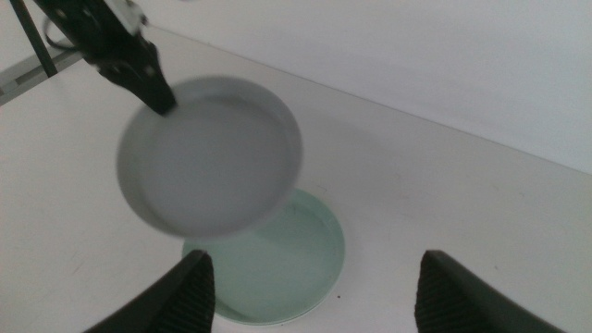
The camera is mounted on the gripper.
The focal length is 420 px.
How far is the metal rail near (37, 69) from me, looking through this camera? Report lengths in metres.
Close to 0.811 metres.
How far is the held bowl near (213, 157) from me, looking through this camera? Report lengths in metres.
Close to 0.442 metres.
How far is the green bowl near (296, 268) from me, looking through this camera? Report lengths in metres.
Close to 0.475 metres.
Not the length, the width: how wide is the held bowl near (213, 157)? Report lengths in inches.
About 7.4 inches.
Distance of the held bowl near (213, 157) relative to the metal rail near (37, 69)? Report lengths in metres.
It comes to 0.577 metres.
